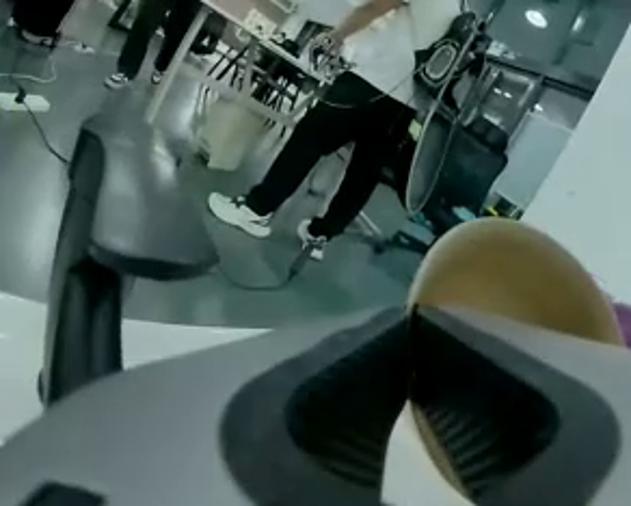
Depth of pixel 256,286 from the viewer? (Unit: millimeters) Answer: 1152
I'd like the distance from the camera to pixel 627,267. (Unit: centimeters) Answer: 220.6
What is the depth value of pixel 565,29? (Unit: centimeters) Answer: 271.8
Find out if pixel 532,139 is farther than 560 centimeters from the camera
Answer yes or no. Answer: No.
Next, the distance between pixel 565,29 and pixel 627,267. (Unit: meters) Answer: 3.227
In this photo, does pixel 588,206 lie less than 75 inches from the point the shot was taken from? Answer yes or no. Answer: No.
